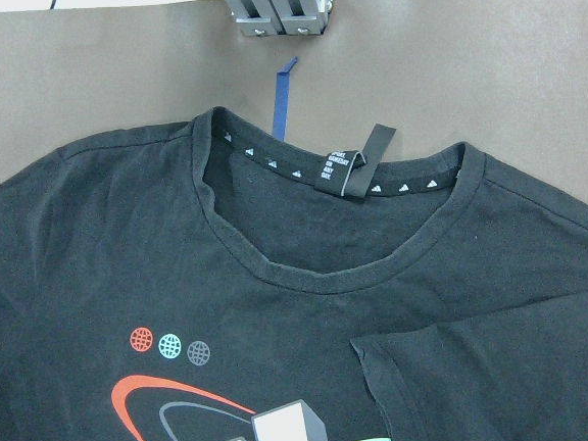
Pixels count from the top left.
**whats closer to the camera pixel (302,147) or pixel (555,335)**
pixel (555,335)

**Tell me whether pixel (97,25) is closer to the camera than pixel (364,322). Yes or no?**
no

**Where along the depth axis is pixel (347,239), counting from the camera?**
0.335 meters

